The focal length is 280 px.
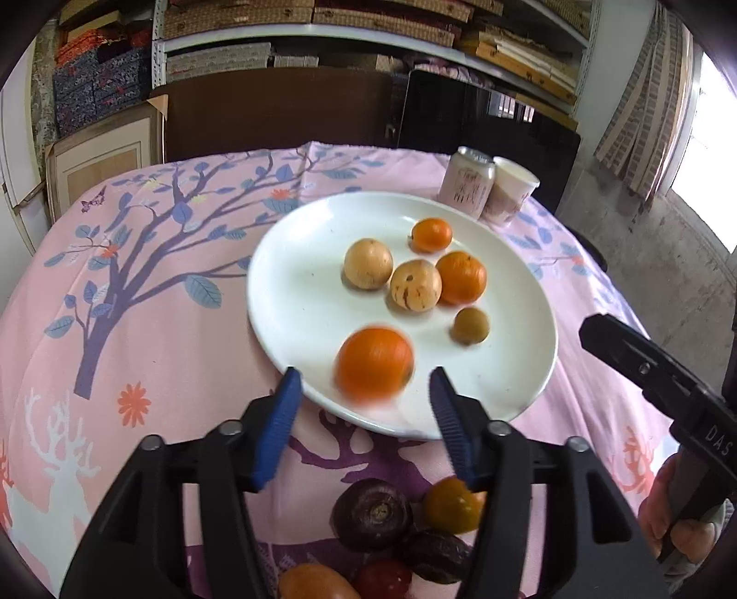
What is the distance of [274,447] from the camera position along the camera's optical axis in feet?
0.246

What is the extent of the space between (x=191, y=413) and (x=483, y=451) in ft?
0.548

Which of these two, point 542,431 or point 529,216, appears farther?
point 529,216

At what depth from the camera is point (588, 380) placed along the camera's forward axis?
0.205 metres

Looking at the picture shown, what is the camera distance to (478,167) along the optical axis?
0.298 meters

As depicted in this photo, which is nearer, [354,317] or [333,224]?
[354,317]

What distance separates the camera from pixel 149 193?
296 millimetres

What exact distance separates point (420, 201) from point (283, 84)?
83.9 cm

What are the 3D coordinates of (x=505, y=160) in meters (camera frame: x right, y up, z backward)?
(0.209, 0.213, -0.343)

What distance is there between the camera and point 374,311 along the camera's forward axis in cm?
22.1

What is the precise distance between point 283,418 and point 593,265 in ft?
1.535

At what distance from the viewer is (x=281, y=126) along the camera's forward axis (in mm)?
833

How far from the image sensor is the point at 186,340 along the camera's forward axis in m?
0.180

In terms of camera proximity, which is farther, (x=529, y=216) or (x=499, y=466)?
(x=529, y=216)

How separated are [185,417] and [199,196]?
283 millimetres

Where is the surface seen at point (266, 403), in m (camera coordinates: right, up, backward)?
(-0.034, -0.035, -0.091)

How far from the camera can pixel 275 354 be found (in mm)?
150

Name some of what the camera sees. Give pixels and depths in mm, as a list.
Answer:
- small brown-green fruit (470, 325): 201 mm
- dark purple fruit (372, 512): 115 mm
- white plate (285, 295): 210 mm
- pink can (466, 181): 313 mm
- blurred orange (374, 363): 143 mm
- paper cup (511, 190): 318 mm
